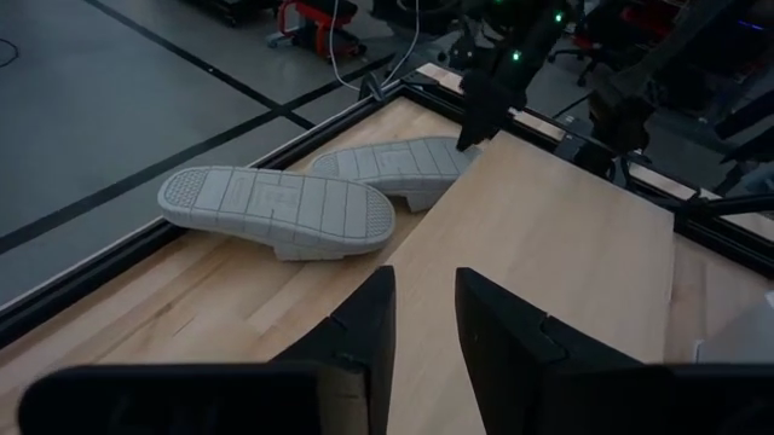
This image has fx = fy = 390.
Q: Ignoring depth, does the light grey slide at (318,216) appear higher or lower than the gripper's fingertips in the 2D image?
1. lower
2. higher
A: 2
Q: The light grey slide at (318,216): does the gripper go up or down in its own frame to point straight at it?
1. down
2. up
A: 1
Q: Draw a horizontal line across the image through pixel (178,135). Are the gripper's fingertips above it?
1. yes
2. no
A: 2
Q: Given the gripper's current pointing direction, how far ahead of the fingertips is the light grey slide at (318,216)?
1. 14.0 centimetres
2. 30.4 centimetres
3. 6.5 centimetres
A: 2
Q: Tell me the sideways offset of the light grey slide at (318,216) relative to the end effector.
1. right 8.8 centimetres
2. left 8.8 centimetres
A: 2
